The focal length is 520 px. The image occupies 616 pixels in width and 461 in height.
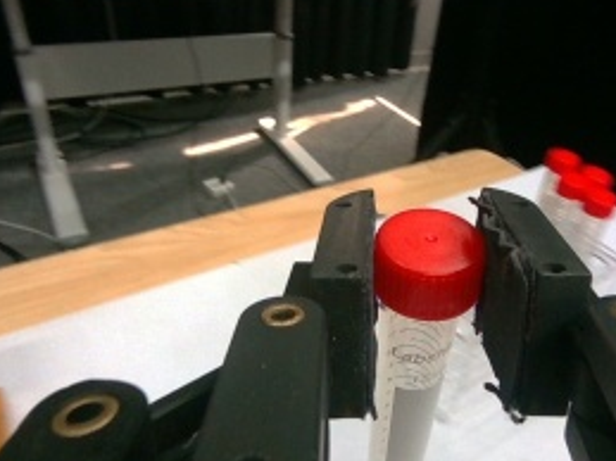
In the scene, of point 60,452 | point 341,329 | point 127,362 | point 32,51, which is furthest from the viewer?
point 32,51

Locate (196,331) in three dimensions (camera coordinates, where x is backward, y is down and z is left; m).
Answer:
(-0.367, 0.069, 0.074)

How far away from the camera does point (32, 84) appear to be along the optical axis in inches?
58.07

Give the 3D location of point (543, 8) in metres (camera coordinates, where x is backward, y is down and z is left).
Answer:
(-1.222, -0.563, -0.593)

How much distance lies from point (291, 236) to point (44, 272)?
20.1cm

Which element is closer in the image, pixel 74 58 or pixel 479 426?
pixel 479 426

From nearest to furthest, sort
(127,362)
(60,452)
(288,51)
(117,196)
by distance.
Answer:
1. (60,452)
2. (127,362)
3. (117,196)
4. (288,51)

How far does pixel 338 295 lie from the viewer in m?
0.072

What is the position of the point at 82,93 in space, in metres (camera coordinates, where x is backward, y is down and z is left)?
(-1.606, -0.404, 0.656)

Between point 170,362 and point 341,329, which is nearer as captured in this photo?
point 341,329

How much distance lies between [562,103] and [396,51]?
146.7 cm

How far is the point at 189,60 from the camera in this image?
168.0 cm

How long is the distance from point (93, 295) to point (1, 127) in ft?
5.844

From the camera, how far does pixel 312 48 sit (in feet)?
7.623

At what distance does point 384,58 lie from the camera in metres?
2.542

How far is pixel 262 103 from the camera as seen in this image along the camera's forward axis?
2.216 metres

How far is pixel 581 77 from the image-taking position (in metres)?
1.154

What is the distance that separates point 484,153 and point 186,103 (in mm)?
1710

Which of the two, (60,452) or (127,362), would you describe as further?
(127,362)

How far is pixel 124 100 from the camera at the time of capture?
2.126 m

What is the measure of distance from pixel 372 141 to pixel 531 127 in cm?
75.1

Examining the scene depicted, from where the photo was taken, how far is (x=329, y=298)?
0.238 feet

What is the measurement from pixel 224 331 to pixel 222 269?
0.213 feet
